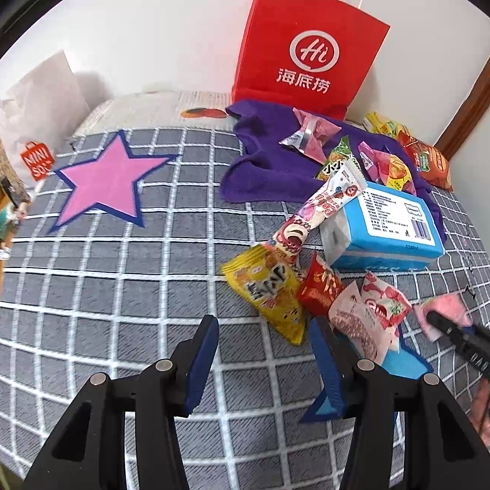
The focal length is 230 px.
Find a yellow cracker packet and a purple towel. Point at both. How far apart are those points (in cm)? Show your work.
Yellow cracker packet: at (259, 274), depth ≈ 16.8 cm
Purple towel: at (271, 172), depth ≈ 23.6 cm
Offset in the image plane ≈ 10.5 cm
Depth offset = 23.6 - 16.8 = 6.8 cm
Distance = sqrt(offset in the image plane^2 + depth offset^2) = sqrt(10.5^2 + 6.8^2) = 12.5 cm
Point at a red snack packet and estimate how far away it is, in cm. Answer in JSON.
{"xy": [321, 286], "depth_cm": 18.7}
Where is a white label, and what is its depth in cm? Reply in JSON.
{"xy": [391, 216], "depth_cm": 21.8}
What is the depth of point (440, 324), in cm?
19.6
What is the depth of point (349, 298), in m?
0.189
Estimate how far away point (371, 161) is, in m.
0.313
